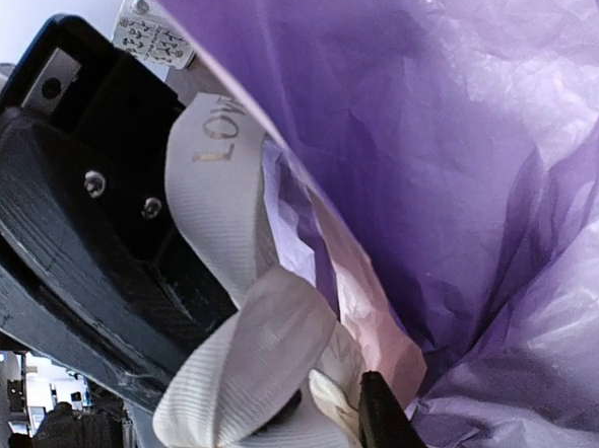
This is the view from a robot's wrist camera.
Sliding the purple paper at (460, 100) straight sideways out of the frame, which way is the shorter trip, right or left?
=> Right
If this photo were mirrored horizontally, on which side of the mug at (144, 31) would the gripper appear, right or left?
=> Left
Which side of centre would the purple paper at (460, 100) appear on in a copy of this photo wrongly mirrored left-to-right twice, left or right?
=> Right
